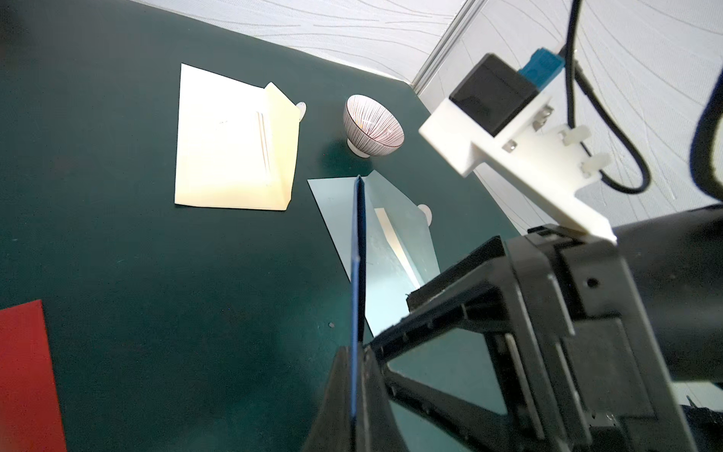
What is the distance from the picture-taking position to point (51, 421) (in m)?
0.147

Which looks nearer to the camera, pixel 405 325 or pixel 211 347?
pixel 405 325

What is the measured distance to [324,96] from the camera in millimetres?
483

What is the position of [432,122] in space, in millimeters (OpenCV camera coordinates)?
(35, -49, 128)

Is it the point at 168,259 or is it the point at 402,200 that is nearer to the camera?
the point at 168,259

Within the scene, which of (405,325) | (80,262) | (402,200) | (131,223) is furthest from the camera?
(402,200)

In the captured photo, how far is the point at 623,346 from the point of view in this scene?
8.1 cm

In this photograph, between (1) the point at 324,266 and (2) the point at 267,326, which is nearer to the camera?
(2) the point at 267,326

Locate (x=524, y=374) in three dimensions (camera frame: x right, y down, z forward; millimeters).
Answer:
(58, 50, 95)

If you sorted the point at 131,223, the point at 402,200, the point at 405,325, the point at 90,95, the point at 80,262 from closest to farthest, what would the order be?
the point at 405,325, the point at 80,262, the point at 131,223, the point at 90,95, the point at 402,200

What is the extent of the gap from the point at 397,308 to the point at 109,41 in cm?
46.1

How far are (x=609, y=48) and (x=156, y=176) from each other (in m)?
0.765

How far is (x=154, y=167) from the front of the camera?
250 millimetres

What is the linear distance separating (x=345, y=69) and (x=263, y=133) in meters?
0.339

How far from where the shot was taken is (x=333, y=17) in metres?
0.518

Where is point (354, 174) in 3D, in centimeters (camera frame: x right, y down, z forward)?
(-1.2, -7.8, 40.8)

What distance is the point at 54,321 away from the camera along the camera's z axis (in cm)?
16.6

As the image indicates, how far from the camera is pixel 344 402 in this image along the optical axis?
0.070 metres

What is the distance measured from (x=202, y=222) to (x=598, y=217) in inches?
11.31

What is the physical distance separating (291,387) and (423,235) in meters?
0.276

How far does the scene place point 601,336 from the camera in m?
0.085

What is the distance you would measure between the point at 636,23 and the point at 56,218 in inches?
33.22

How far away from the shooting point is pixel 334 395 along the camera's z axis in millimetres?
72
